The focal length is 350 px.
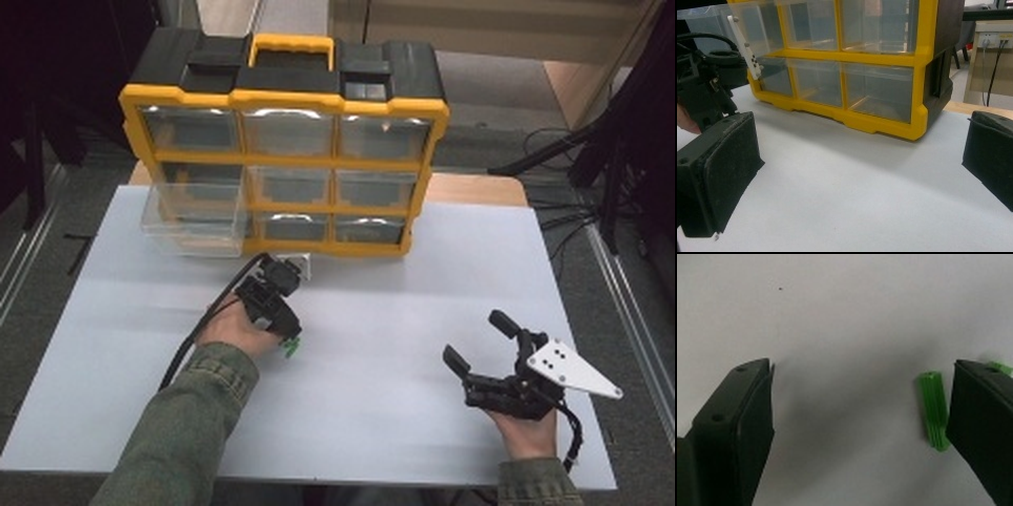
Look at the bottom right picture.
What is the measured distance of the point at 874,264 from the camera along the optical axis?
11.0 centimetres

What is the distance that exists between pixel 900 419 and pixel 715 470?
68 millimetres

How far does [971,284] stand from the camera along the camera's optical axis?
0.110m

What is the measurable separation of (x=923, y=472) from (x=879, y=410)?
0.087 ft

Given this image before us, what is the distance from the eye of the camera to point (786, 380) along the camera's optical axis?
0.117 metres

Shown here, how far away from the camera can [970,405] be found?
8.8 centimetres

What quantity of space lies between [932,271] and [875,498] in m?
0.078

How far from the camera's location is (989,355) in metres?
0.114

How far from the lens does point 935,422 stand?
4.62 inches

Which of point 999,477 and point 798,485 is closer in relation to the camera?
point 999,477

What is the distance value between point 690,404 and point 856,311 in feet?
0.212

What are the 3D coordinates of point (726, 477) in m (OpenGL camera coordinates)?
(-0.023, -0.019, -0.066)

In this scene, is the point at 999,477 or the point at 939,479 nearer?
the point at 999,477

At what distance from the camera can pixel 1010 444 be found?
0.074 m

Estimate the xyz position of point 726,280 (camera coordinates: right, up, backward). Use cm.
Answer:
(-3.8, 3.2, -11.1)

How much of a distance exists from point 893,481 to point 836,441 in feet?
0.079

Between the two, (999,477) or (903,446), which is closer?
(999,477)

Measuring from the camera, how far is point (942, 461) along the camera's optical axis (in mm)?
121

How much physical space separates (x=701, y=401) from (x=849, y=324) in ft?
0.187

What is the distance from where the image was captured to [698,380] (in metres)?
0.118

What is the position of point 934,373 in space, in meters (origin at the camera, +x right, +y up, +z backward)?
(0.028, 0.002, -0.115)
